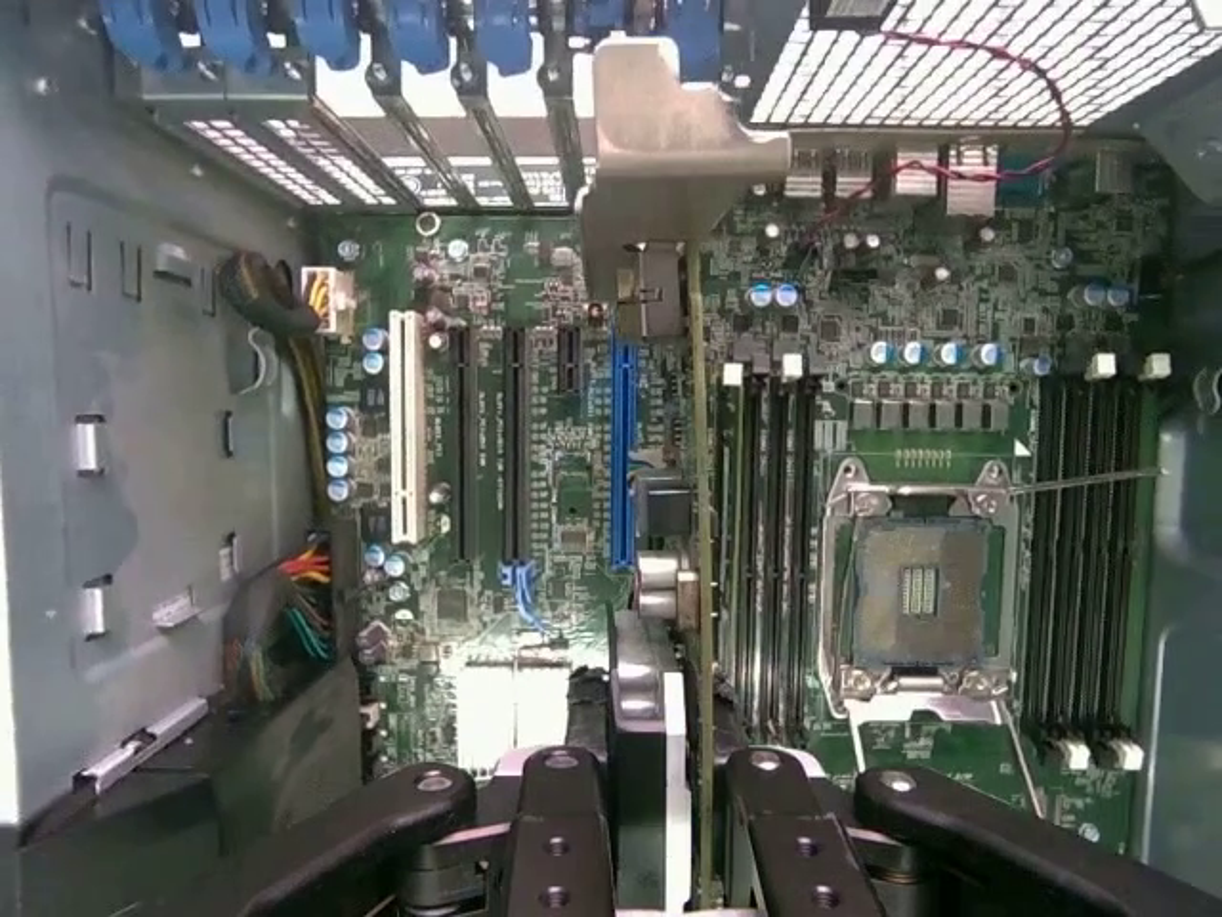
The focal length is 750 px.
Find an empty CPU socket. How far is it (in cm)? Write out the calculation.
Position in the image: (917, 593)
Opposite edges: (913, 708), (922, 481)
Apparent size = sqrt((922 - 913)^2 + (708 - 481)^2) = 227 px
True size ≈ 8.7 cm
Depth = focal length * true size / apparent size = 750 * 8.7 / 227 = 28.7 cm
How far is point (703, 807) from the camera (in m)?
0.112
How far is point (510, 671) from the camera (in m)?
0.295
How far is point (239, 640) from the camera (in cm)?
22.7
